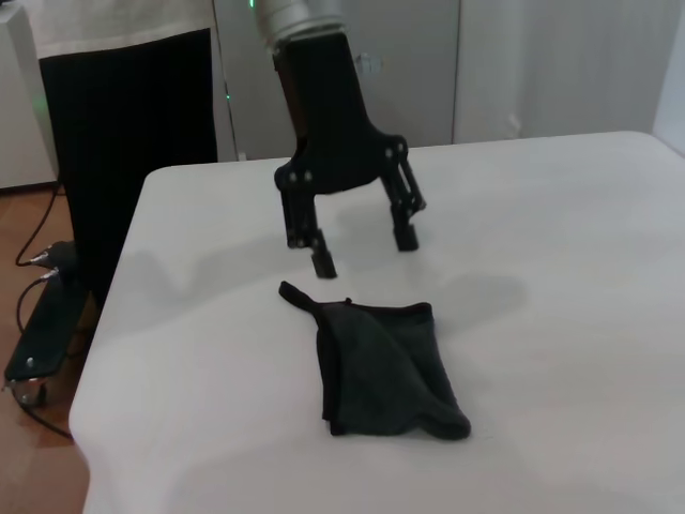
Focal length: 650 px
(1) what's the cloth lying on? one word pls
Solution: Table
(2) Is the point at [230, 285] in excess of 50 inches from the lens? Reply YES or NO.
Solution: NO
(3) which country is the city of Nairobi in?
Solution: Kenya
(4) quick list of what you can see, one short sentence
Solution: A robot gripper, a dark cloth, a white table, a black panel or fabric behind it, grey cabinet-like doors and some cables on the floor.
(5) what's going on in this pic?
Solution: A black two-fingered robot gripper hovers above a folded dark cloth on a white table.
